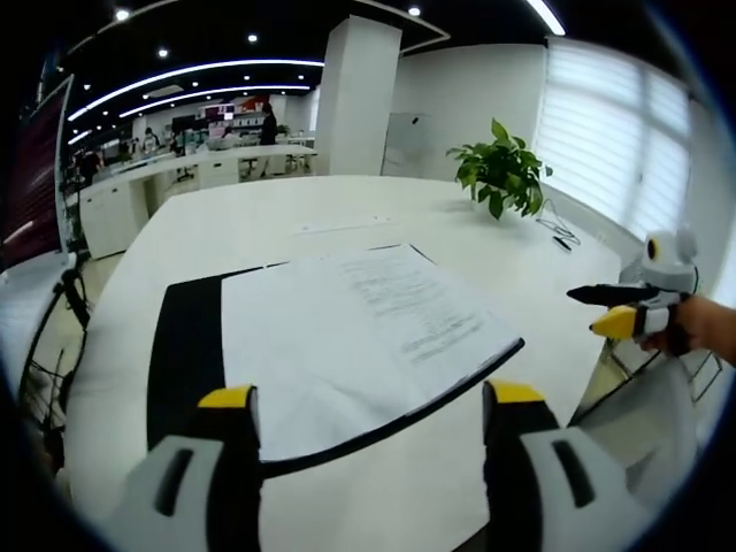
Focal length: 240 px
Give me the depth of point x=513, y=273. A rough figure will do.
485 millimeters.
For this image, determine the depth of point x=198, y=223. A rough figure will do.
513 millimeters.
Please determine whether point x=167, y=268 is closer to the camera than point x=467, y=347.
No.
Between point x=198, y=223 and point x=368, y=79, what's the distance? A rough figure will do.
2735 millimeters.
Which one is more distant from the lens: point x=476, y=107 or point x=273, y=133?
Point x=273, y=133.
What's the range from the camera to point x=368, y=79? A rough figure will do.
2149 millimeters.
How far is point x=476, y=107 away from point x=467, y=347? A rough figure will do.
3048 millimeters.
